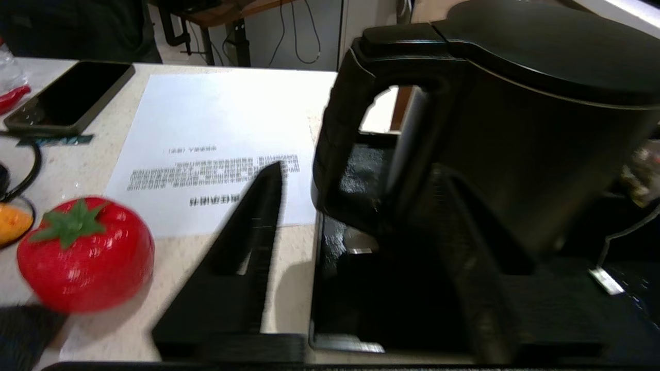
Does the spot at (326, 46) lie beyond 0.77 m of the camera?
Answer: Yes
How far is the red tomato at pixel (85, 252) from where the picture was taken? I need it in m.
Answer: The camera is 0.203 m from the red tomato at pixel (85, 252).
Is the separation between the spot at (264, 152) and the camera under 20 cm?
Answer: No
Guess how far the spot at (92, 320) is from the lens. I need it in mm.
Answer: 235 mm or so.
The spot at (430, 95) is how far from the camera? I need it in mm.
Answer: Around 173 mm.
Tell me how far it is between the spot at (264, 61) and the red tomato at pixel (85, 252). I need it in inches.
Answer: My estimate is 53.9 in.
